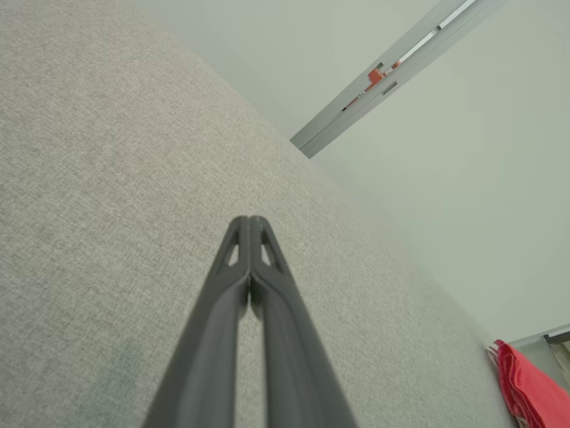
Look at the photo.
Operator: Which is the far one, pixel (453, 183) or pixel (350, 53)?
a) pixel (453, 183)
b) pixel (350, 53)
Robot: a
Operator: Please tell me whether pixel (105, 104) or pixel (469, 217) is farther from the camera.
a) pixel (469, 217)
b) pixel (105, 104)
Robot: a
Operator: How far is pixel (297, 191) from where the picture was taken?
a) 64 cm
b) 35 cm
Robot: b
